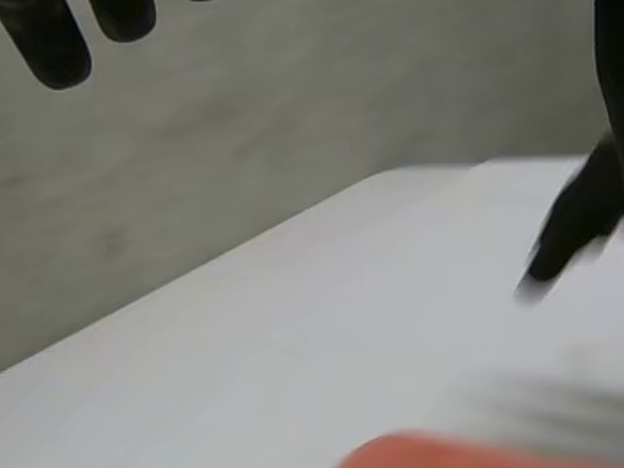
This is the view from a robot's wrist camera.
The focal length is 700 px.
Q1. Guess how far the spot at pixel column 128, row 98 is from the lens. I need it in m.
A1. ~0.769 m

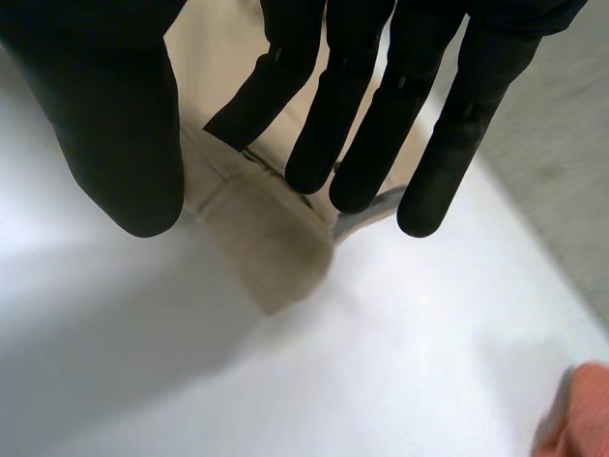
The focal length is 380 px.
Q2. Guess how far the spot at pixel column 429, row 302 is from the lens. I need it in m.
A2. ~0.308 m

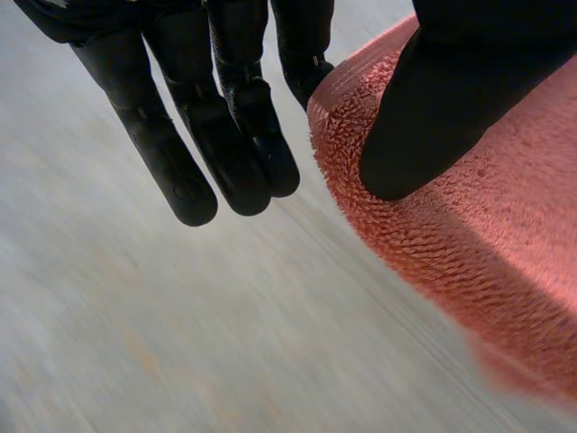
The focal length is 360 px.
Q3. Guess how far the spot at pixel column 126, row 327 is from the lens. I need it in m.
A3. ~0.577 m

